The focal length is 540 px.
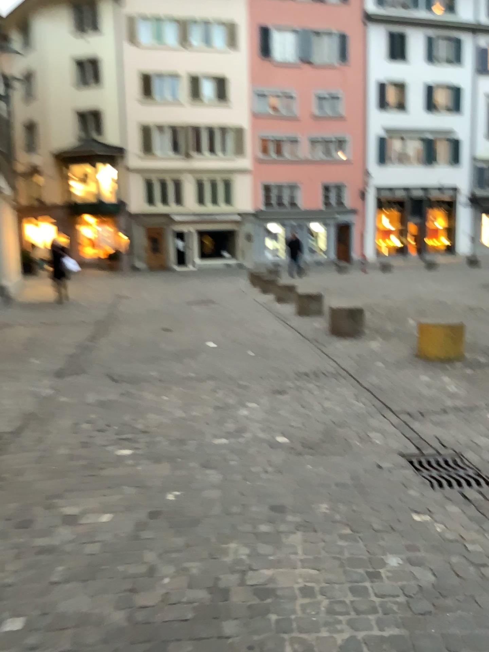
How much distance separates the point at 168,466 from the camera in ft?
10.6

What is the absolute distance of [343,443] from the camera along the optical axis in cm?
356

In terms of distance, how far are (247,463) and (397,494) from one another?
0.88 m

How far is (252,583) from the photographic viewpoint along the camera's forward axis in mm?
2084

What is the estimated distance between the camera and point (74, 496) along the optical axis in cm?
291

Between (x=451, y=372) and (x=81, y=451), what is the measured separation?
3.31 meters

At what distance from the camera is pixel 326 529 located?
2.47 metres

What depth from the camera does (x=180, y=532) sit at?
8.16 feet

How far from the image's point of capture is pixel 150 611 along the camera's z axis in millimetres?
1944

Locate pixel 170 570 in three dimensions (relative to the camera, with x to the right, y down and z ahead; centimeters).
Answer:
(-29, 102, 219)

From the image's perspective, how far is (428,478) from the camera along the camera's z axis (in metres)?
3.02

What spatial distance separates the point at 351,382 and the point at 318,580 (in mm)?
2869

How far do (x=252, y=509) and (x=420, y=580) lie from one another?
866 mm

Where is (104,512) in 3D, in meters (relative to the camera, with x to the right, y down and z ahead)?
(-0.70, 0.97, 2.72)

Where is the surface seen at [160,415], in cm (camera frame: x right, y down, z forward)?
(-63, 74, 415)

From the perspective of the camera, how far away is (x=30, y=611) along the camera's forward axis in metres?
1.99
